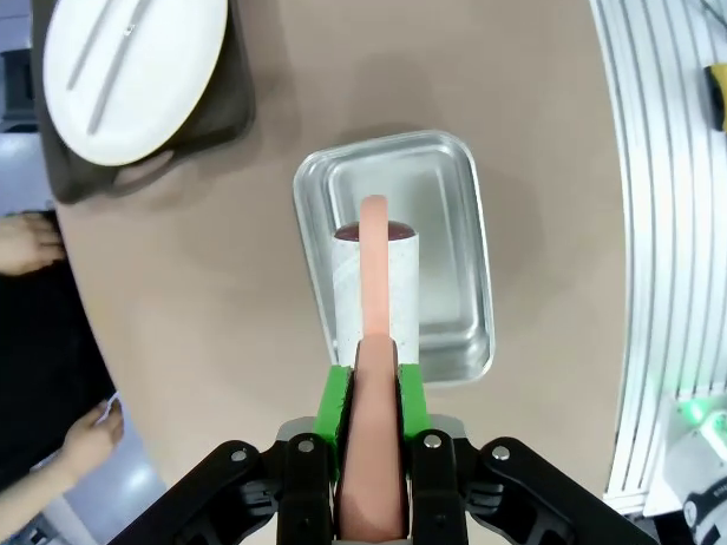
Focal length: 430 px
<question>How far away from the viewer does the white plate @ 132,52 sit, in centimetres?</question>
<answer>33.5 cm</answer>
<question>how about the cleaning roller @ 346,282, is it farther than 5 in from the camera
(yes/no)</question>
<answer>yes</answer>
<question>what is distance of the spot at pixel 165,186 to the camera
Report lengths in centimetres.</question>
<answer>38.6 cm</answer>
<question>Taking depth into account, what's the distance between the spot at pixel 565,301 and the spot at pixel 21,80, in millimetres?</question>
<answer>1429 mm</answer>
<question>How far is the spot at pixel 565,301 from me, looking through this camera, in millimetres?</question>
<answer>331 mm</answer>
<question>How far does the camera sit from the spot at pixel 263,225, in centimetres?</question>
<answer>37.4 cm</answer>
